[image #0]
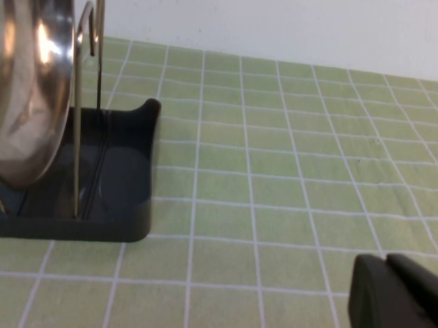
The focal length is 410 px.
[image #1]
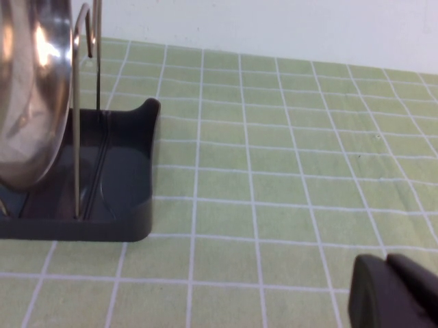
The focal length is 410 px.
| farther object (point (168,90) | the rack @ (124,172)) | point (168,90) |
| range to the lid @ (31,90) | 287 mm |
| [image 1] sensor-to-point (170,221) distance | 331 mm |
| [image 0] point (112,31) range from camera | 547 mm |
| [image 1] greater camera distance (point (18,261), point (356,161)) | point (356,161) |
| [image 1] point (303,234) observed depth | 340 mm |
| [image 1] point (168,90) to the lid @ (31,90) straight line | 206 mm |
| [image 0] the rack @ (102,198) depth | 340 mm |
